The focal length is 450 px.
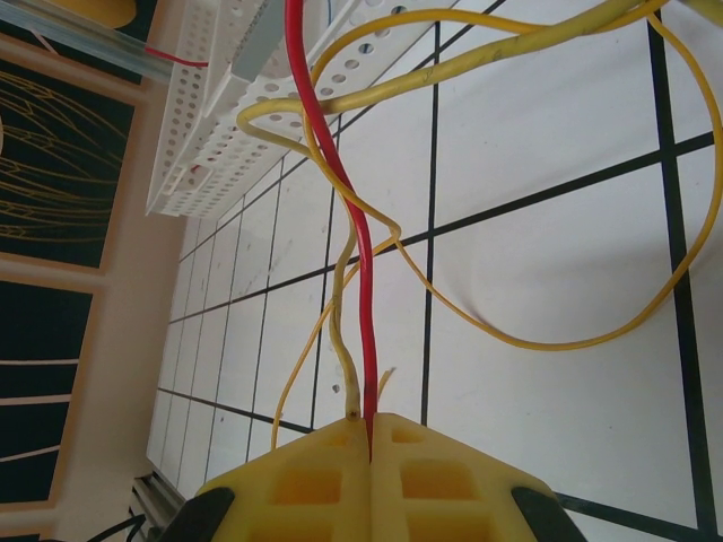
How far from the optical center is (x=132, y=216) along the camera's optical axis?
0.77 metres

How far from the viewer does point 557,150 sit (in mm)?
158

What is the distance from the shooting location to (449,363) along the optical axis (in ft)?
0.60

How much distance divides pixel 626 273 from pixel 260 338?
0.29 meters

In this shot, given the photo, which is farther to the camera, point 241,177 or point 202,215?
point 202,215

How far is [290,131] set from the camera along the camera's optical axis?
333 mm

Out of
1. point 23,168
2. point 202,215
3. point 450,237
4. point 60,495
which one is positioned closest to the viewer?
point 450,237

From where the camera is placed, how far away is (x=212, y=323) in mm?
488

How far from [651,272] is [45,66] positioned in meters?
0.93

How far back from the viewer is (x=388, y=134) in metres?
0.26

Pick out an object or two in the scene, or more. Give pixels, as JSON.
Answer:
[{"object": "red cable", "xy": [365, 271]}, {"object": "yellow cable", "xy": [510, 339]}]

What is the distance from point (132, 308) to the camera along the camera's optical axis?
0.74 meters

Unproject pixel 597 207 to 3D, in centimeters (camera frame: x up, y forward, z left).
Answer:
(2.2, 14.1, -7.5)

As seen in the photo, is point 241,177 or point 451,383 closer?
point 451,383

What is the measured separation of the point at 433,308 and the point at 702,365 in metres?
0.10

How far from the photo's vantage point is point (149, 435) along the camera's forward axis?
2.191 ft

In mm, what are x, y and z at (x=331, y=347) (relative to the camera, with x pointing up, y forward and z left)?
(-42, 264, 17)

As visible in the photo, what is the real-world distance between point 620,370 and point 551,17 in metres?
0.14
